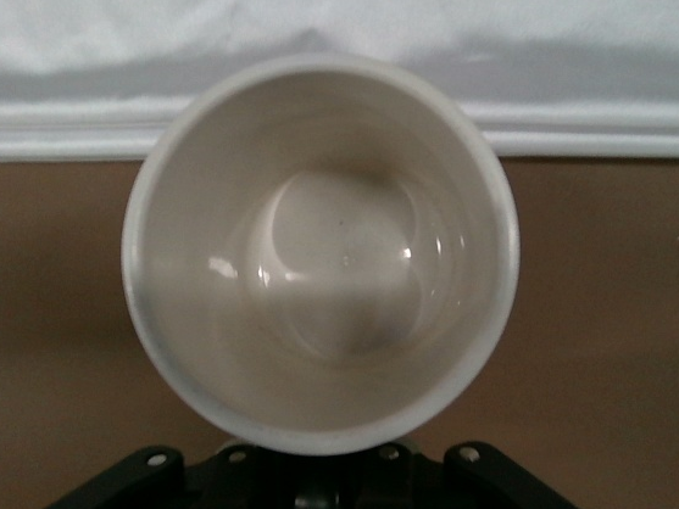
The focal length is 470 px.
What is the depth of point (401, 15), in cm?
24.8
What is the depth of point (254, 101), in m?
0.125
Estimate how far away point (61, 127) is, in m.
0.291
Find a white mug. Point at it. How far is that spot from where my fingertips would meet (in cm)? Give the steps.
Where the fingertips would meet: pixel (325, 414), depth: about 16.4 cm
White mug: pixel (322, 229), depth: about 18.8 cm
Forward = object depth - fingertip depth = 18.8 - 16.4 = 2.4 cm
Right of the fingertips: about -0.3 cm
Down from the fingertips: about -6.5 cm
Distance = sqrt(forward^2 + right^2 + down^2) = sqrt(2.4^2 + (-0.3)^2 + (-6.5)^2) = 6.9 cm
